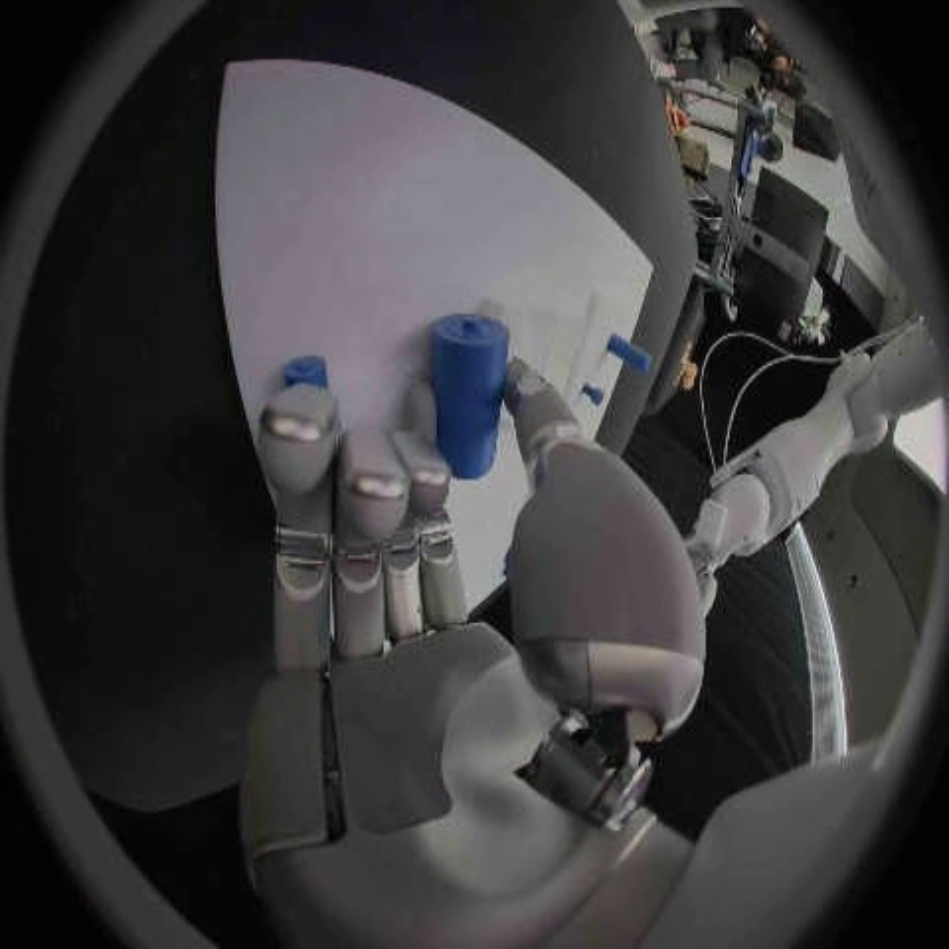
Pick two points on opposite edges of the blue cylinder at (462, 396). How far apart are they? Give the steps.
Real span: about 2.8 cm
Opposite edges: (435, 396), (501, 396)
Span in the image = 501 - 435 = 66 px
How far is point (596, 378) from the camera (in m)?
0.245
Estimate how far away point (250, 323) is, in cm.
6.1
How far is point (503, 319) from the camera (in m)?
0.130
